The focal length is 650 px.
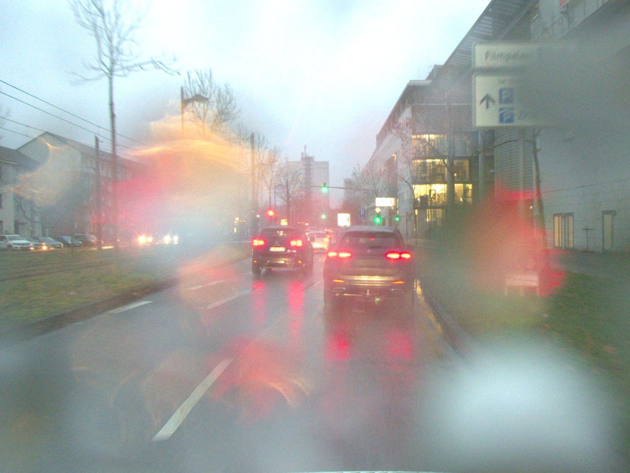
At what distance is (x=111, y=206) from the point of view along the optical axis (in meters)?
17.8

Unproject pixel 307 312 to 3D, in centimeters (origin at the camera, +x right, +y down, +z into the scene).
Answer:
(-13, 136, 1222)

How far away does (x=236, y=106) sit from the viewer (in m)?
30.4

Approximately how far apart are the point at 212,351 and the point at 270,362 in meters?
1.03

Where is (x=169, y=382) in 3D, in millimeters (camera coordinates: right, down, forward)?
(-1478, 1405, 6648)

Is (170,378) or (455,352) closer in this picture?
(170,378)

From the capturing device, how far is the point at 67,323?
10607 millimetres

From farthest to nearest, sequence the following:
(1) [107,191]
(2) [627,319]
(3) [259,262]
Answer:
1. (3) [259,262]
2. (1) [107,191]
3. (2) [627,319]

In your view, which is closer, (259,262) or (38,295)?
(38,295)

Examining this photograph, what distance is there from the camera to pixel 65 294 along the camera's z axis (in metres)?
13.5

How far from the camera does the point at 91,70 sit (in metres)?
17.2

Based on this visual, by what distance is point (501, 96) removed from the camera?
12.0m

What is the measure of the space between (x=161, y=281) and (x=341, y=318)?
22.8 ft

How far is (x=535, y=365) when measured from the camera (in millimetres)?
6528

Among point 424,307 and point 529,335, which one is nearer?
point 529,335

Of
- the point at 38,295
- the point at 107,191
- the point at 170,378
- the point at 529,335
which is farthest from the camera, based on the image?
the point at 107,191

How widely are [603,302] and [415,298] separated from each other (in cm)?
335

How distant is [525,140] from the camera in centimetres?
1780

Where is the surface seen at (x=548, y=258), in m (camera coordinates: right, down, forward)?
(6.40, 0.59, 17.51)

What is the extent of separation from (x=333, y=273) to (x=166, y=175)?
60425 millimetres

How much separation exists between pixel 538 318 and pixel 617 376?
3.49 metres

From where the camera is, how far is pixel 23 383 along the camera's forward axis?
6.73m

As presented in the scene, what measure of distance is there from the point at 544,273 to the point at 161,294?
10077mm
